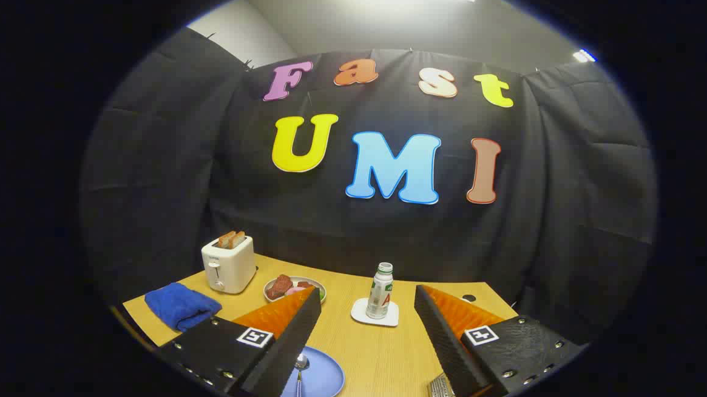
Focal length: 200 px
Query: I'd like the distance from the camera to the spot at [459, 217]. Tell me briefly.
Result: The depth is 68.4 centimeters.
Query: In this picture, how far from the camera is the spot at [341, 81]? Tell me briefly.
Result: Approximately 80.3 centimeters.
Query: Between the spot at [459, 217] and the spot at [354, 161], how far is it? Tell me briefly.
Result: 48.0 centimeters or so.
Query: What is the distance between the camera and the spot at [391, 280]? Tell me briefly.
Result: 46.2 centimeters, roughly.
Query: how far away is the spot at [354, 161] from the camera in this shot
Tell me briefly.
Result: The depth is 77.3 centimeters.
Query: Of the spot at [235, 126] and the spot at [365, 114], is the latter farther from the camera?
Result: nope
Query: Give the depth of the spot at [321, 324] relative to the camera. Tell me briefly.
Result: About 42.6 centimeters.
